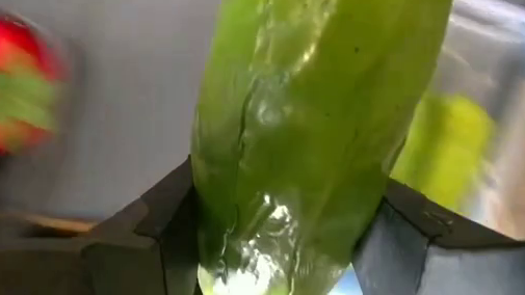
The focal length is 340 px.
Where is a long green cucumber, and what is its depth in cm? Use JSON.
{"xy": [321, 98], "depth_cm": 6.1}
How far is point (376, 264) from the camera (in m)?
0.076
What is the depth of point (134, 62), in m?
0.237
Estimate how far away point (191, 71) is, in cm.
24.3
